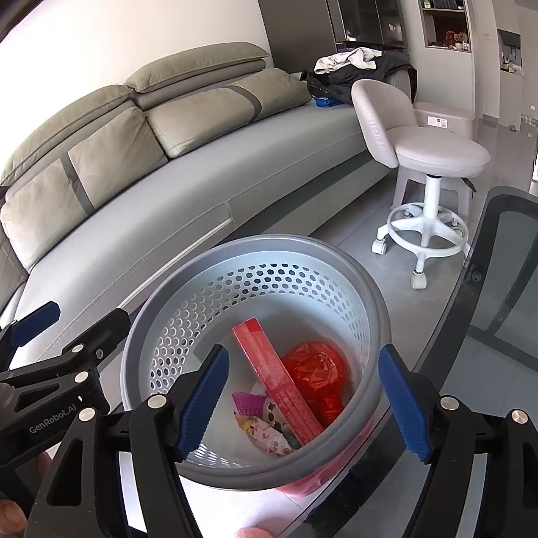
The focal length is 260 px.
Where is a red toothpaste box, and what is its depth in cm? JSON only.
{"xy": [249, 333], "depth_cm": 33.6}
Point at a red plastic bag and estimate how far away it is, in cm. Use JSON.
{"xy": [317, 367], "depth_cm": 34.8}
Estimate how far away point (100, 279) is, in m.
0.366
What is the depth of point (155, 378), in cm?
24.5
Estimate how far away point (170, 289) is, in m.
0.287
